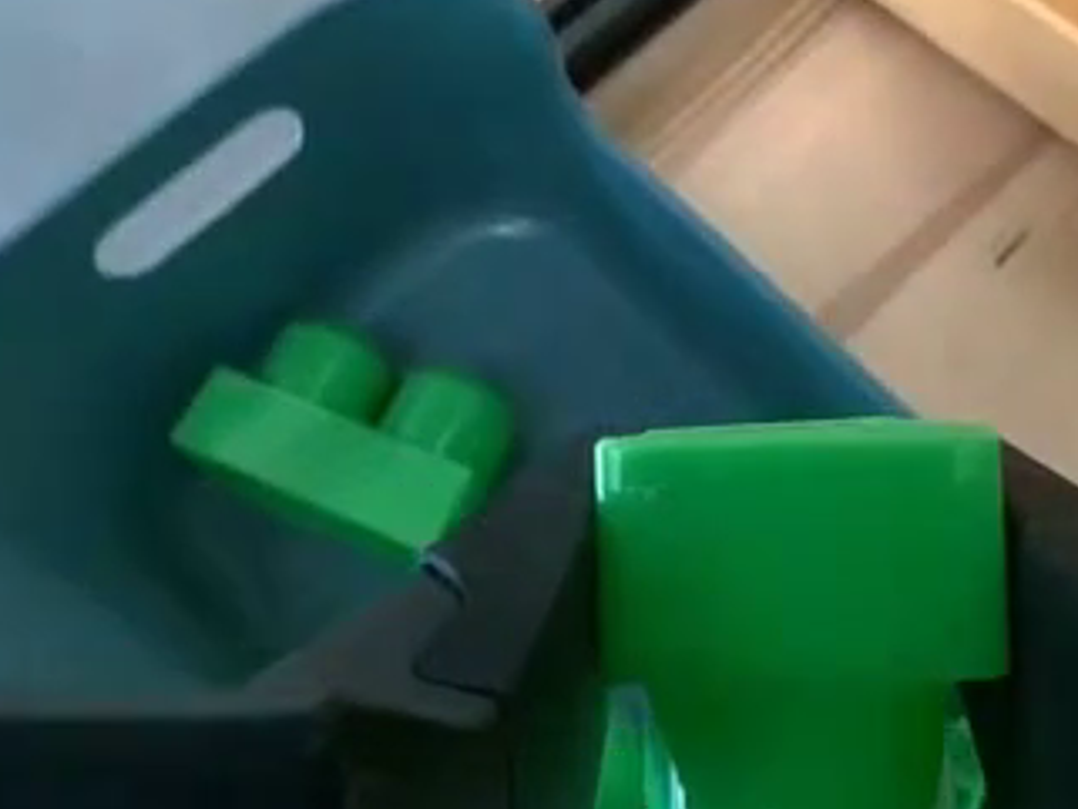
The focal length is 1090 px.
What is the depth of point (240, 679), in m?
0.235
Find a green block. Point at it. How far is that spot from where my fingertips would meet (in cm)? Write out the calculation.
Where the fingertips would meet: pixel (784, 485), depth ≈ 11.0 cm
Green block: pixel (800, 605), depth ≈ 8.0 cm
Forward = object depth - fingertip depth = 8.0 - 11.0 = -3.0 cm
Right of the fingertips ≈ -0.1 cm
Down from the fingertips ≈ 0.4 cm
Straight-line distance = √(forward² + right² + down²) = √((-3.0)² + (-0.1)² + 0.4²) = 3.0 cm
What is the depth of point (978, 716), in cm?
8.7
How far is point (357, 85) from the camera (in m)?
0.227
